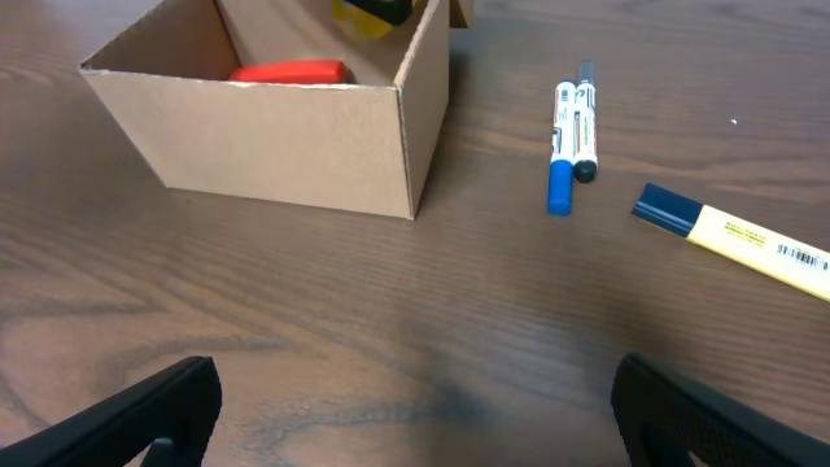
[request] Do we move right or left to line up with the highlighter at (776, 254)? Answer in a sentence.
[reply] To center on the highlighter at (776, 254), the arm must translate right.
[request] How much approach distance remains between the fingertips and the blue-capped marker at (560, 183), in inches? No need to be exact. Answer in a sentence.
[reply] Along the tool axis, the blue-capped marker at (560, 183) sits beyond the tool tip by 7 inches.
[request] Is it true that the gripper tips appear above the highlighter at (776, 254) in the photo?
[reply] No.
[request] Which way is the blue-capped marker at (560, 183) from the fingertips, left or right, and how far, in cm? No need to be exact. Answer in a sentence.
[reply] For the fingers to line up with the blue-capped marker at (560, 183), the hand should shift 9 centimetres right.
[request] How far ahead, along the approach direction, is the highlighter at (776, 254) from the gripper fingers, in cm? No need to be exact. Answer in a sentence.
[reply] The forward offset of the highlighter at (776, 254) from the gripper's fingertips along the gripper's axis is 13 centimetres.
